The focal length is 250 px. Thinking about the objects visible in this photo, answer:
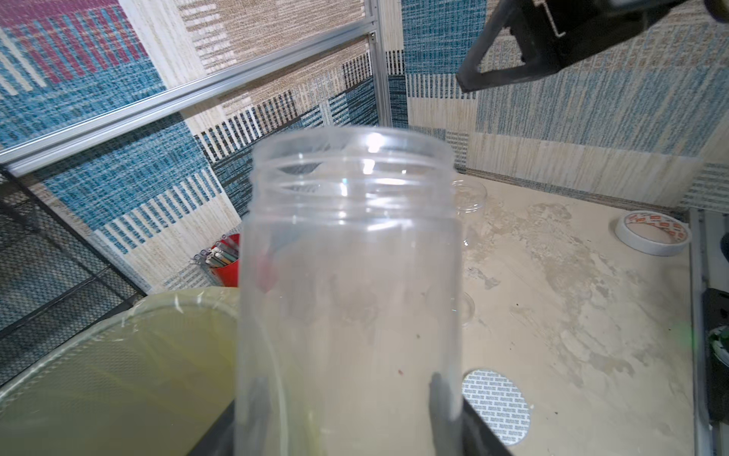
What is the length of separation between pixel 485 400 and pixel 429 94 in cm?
70.6

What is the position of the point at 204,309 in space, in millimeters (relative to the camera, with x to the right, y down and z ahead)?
(-129, 72, 223)

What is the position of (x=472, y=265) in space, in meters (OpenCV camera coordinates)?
(0.235, 0.081, 0.500)

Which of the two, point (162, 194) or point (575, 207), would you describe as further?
point (575, 207)

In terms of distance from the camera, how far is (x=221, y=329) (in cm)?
22.7

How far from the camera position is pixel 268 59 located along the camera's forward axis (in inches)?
21.02

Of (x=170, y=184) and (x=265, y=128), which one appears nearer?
(x=170, y=184)

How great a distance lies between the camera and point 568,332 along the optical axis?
39.0 cm

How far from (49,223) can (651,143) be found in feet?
3.470

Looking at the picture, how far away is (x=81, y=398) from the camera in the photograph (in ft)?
0.719

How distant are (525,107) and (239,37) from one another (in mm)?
645

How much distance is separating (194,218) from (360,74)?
22.74 inches

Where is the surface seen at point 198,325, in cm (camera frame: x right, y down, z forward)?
(-14.2, 9.0, 23.5)

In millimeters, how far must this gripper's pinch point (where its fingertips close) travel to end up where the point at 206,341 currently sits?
211

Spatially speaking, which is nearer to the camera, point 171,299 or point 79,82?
point 171,299

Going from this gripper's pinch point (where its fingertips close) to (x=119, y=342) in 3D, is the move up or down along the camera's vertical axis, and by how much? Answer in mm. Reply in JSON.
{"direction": "down", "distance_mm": 52}

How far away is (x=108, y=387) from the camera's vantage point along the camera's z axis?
232mm

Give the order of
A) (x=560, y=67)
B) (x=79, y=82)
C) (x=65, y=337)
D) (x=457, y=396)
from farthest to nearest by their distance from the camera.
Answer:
(x=65, y=337), (x=79, y=82), (x=560, y=67), (x=457, y=396)

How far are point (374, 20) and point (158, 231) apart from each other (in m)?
0.735

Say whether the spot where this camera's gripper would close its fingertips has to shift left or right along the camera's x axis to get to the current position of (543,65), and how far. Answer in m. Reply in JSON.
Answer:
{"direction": "right", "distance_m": 0.129}

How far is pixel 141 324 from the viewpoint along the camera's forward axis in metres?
0.233

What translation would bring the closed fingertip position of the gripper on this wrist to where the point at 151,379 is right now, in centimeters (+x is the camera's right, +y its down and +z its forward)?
(-20.1, 9.8, 16.0)

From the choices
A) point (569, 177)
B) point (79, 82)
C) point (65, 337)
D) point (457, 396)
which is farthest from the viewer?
point (569, 177)

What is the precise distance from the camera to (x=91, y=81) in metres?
0.367

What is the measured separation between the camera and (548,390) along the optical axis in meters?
0.348

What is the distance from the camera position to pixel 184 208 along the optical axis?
519 millimetres

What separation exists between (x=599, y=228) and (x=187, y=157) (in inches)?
32.21
